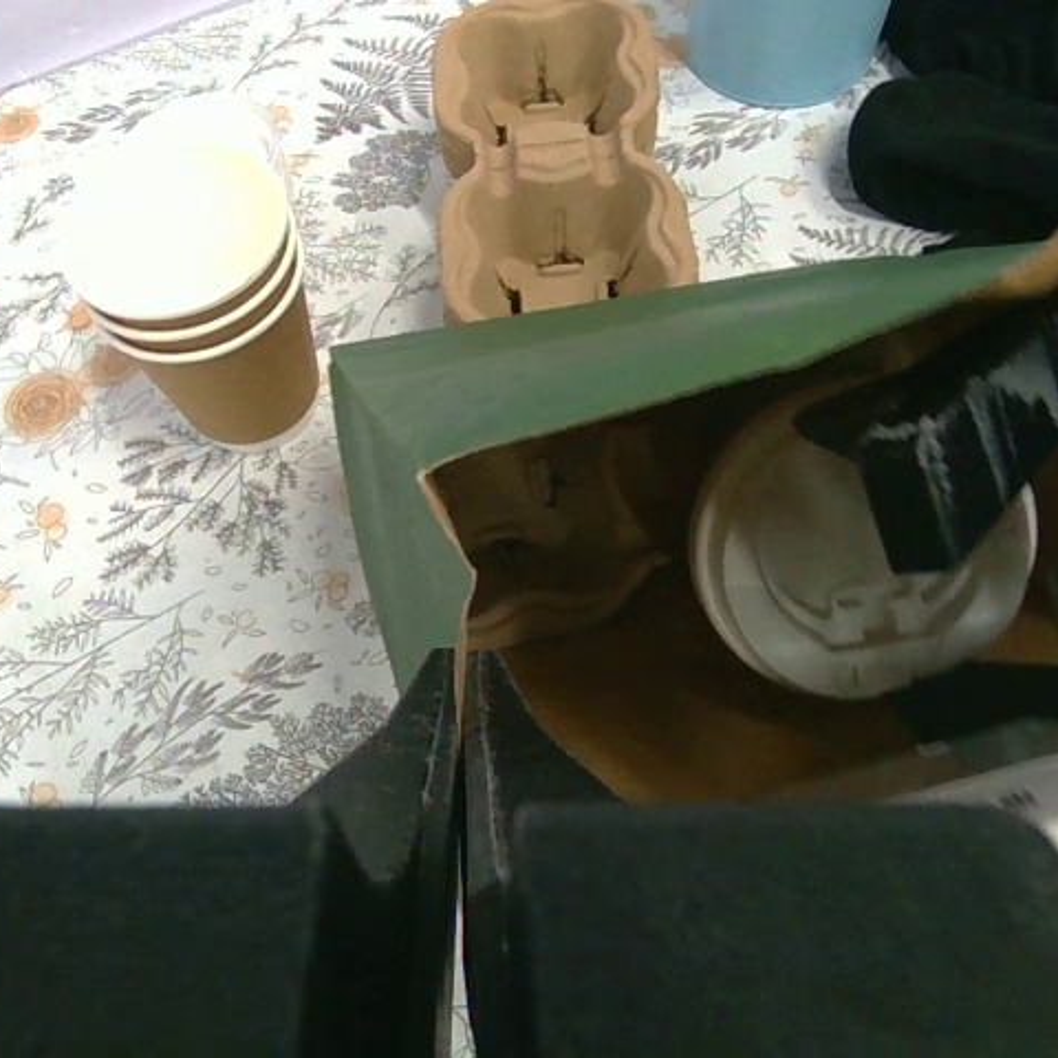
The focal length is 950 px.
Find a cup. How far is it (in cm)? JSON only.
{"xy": [779, 54], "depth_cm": 49.8}
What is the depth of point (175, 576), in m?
0.422
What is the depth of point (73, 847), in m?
0.033
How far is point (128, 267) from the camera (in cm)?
34.7
